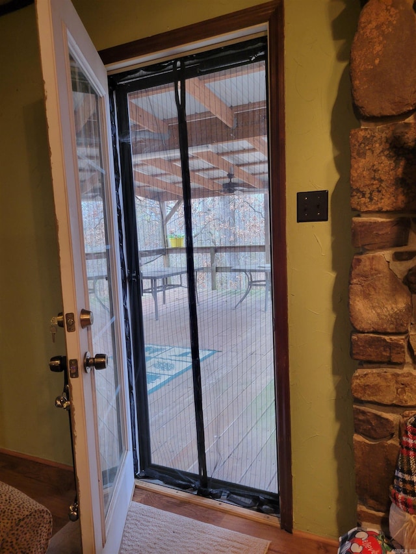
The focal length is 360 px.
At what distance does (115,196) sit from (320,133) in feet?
2.95

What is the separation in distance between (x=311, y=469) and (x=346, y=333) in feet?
1.87

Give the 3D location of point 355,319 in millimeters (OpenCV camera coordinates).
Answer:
(460, 132, 1130)

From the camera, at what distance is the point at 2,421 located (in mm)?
2041

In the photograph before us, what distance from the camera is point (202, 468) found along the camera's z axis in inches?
67.8

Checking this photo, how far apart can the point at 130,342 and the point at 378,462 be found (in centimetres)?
116

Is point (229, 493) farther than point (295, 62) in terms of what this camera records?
Yes

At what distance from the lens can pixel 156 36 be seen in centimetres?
147

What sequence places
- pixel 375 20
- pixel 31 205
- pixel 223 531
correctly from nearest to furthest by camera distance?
pixel 375 20 → pixel 223 531 → pixel 31 205

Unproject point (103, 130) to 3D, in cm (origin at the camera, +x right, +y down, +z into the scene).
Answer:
(-43, -60, 150)

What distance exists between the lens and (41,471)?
74.6 inches

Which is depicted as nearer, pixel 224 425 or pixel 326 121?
pixel 326 121

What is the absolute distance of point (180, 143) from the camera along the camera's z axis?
5.19 feet

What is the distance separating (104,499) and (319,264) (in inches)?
44.8

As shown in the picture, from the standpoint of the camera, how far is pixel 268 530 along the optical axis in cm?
150

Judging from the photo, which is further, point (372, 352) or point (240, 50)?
point (240, 50)

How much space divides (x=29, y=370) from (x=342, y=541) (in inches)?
63.8

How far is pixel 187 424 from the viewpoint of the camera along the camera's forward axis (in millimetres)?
1732

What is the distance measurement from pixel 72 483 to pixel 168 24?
2150 mm

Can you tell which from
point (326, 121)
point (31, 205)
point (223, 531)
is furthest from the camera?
point (31, 205)

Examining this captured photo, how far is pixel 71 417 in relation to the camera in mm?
1068

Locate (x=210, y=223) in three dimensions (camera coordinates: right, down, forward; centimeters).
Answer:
(1, -23, 157)

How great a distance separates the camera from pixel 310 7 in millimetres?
1236
